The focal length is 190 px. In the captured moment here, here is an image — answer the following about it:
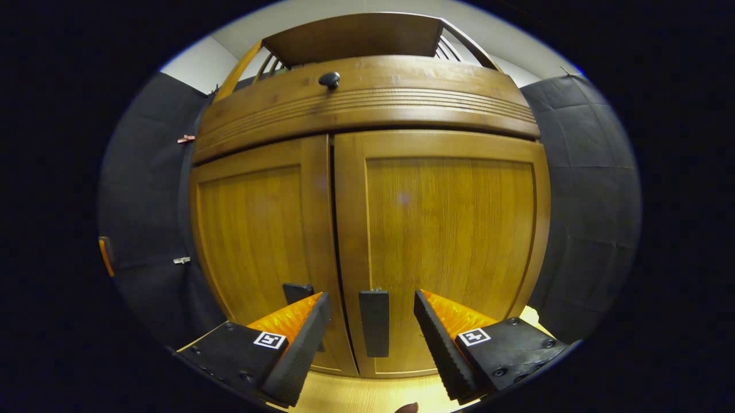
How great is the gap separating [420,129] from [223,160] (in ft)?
0.874

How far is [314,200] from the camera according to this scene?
0.614 feet

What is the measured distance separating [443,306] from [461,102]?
0.237 meters

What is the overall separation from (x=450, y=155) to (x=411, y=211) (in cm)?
7.7

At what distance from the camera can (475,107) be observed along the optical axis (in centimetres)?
16.2

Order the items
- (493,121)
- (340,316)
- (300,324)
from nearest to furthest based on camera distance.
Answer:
1. (300,324)
2. (493,121)
3. (340,316)

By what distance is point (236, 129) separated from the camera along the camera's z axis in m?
0.190

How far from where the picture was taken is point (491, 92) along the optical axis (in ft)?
0.525

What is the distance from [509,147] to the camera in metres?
0.156

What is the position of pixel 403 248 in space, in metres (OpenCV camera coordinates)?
(0.035, 0.043, 0.182)

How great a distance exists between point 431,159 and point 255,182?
204 millimetres

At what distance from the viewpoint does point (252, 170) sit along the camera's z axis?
19.1 cm

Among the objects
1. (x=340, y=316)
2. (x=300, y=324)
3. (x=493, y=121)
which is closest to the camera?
(x=300, y=324)

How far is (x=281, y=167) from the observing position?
0.619 feet

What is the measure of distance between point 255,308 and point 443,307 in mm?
281

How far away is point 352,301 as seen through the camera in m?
0.196

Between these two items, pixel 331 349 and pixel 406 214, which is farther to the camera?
pixel 331 349

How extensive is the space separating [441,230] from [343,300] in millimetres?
149

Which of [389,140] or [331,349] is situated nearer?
[389,140]

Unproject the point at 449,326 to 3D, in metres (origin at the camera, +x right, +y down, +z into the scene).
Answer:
(0.046, 0.075, 0.079)

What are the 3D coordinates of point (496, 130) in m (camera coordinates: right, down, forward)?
(0.153, -0.109, 0.161)

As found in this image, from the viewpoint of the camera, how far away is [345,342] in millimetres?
211
